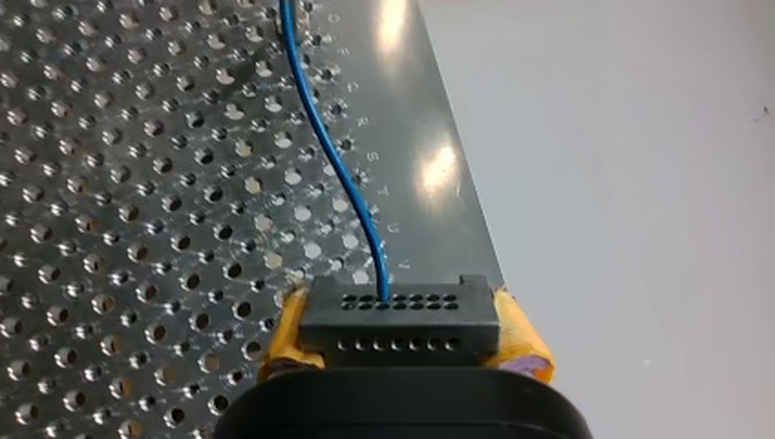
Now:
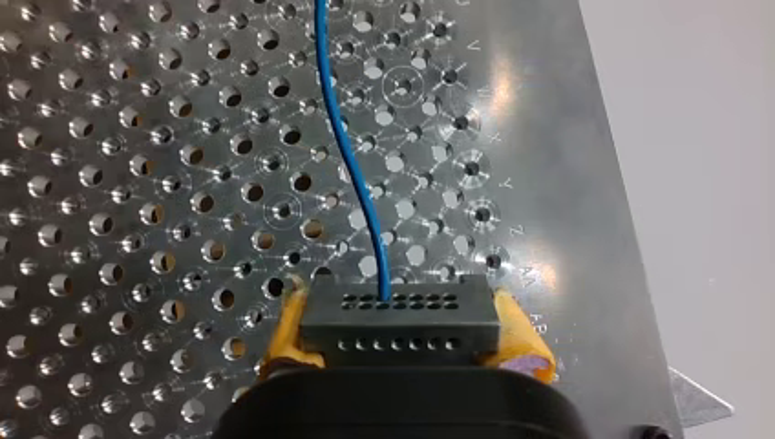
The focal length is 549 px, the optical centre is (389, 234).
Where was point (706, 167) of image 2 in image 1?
[600, 349]
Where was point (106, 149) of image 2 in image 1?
[90, 376]
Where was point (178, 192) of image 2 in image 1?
[154, 411]
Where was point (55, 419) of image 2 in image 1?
out of view
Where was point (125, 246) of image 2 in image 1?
out of view
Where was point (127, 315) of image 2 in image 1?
out of view
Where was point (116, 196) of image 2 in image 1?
[98, 418]
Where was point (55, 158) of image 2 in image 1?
[44, 387]
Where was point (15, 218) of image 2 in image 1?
out of view
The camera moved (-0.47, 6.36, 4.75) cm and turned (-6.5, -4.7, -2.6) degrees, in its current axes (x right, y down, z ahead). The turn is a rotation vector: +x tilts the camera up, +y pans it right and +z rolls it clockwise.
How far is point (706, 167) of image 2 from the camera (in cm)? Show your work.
Same point in image 1: (600, 349)
Lens distortion: small
With the camera's turn undone = (600, 349) rotated by (6.5, 4.7, 2.6) degrees = (645, 299)
Shift in y = 299 - 167 = 132 px
Pixels from centre = 299 - 234 = 65 px
Depth = (focal length · move down - pixels from centre · move ahead) / shift = (549 · 6.36 - 65 · 4.75) / 132 = (3491.64 - 308.75) / 132 = 3182.89 / 132 = 24.1 cm
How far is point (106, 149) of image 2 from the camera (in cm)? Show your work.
Same point in image 1: (90, 376)
Lens distortion: small
With the camera's turn undone = (90, 376) rotated by (6.5, 4.7, 2.6) degrees = (147, 295)
Shift in y = 295 - 149 = 146 px
Pixels from centre = 295 - 234 = 61 px
Depth = (focal length · move down - pixels from centre · move ahead) / shift = (549 · 6.36 - 61 · 4.75) / 146 = (3491.64 - 289.75) / 146 = 3201.89 / 146 = 21.9 cm
